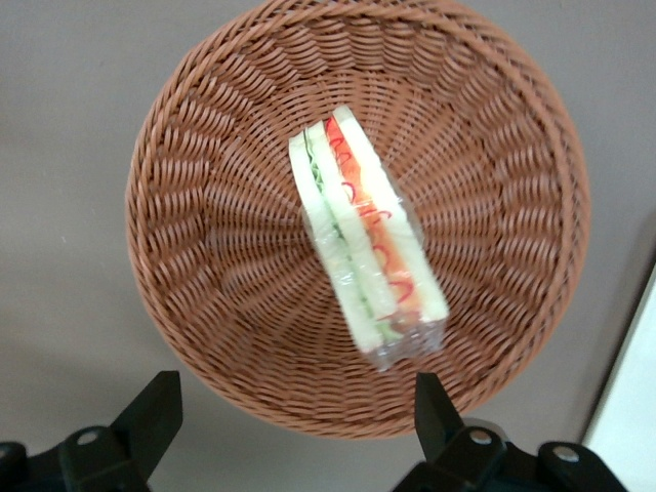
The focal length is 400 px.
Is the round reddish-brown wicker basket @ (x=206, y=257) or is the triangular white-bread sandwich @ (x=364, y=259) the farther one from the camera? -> the round reddish-brown wicker basket
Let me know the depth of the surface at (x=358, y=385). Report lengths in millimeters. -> 308 millimeters
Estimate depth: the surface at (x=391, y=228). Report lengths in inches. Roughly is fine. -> 8 inches
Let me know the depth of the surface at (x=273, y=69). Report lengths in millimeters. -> 253 millimeters
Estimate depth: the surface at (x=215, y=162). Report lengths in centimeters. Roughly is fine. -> 29 centimeters
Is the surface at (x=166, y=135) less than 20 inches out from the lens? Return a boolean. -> true
